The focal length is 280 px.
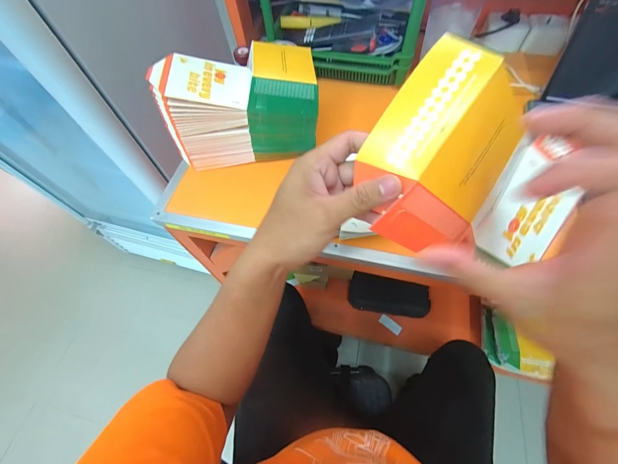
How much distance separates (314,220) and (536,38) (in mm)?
751

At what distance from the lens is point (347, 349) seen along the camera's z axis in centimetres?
111.6

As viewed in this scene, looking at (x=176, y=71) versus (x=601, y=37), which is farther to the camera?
(x=601, y=37)

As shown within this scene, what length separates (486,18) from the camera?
2.061ft

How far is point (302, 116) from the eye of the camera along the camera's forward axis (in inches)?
16.42

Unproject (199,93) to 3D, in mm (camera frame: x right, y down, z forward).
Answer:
(-157, -198, 394)

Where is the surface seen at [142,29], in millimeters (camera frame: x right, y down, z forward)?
(-330, -401, 547)

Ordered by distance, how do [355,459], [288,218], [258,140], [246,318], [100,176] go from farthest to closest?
[100,176] → [258,140] → [355,459] → [246,318] → [288,218]

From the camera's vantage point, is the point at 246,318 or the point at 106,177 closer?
the point at 246,318

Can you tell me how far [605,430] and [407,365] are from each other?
0.97m

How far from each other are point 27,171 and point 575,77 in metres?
1.42

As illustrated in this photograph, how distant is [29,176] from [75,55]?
2.181 feet

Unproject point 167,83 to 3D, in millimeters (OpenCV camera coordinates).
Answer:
(-199, -210, 390)

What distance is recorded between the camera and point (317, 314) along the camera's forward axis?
3.374 feet

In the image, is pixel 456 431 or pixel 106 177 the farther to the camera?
pixel 106 177

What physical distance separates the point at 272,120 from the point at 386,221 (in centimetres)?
29.3

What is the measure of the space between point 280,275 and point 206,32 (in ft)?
2.30

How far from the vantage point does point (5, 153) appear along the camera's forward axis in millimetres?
806

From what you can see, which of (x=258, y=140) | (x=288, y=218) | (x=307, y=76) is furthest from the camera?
(x=258, y=140)

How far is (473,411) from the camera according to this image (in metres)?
0.56

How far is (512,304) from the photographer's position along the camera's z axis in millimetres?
158

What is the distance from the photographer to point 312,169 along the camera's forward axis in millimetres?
214

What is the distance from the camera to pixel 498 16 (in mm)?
616
